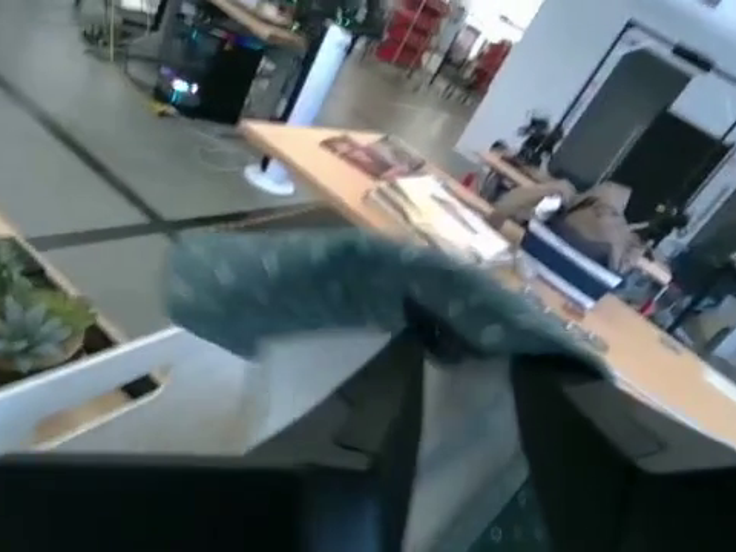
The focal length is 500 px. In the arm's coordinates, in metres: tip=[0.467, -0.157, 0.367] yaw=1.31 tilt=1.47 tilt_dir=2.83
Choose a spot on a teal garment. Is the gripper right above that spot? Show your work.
Teal garment: pixel (339, 292)
Spot straight below the gripper: (462, 360)
Offset right in the picture ≈ -0.029 m
Offset up in the picture ≈ 0.020 m
Picture right, in the arm's axes = (cos(yaw), sin(yaw)) = (cos(1.31), sin(1.31)) = (0.258, 0.966)
Picture up, in the arm's axes = (-sin(yaw), cos(yaw)) = (-0.966, 0.258)
Move = offset right × picture right + offset up × picture up = -0.029 × (0.258, 0.966) + 0.020 × (-0.966, 0.258) = (-0.027, -0.023) m
New position = tip + move = (0.467, -0.157) + (-0.027, -0.023) = (0.440, -0.180) m
Length of the move = √((-0.027)² + (-0.023)²) = 0.035 m
Lined up (within 0.02 m)? 0.035 ≥ 0.02, so no
